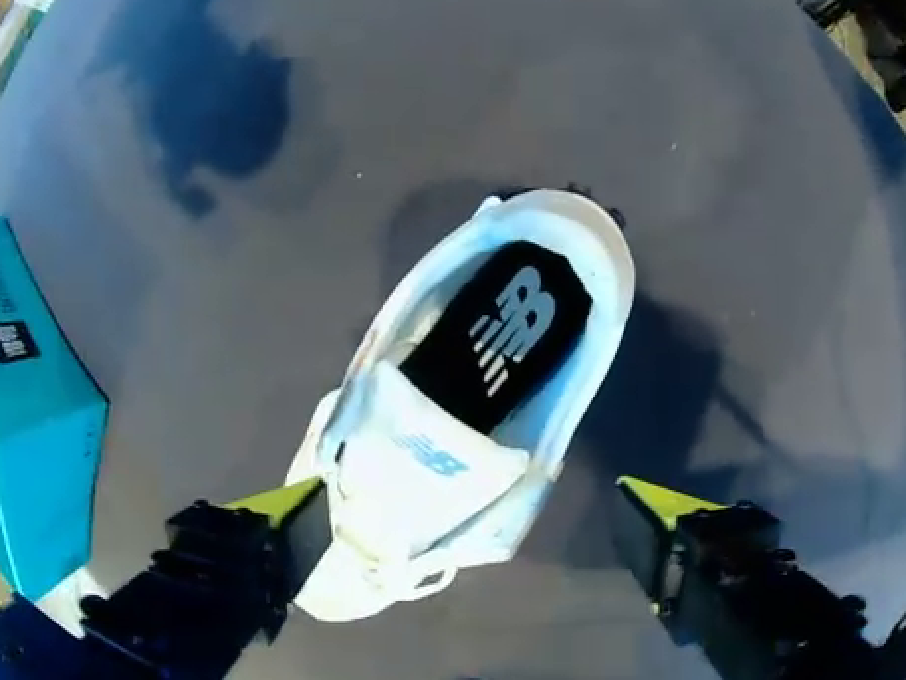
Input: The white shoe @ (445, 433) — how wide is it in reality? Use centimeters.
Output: That'd be about 8.9 centimetres.
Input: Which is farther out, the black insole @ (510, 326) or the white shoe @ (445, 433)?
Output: Probably the black insole.
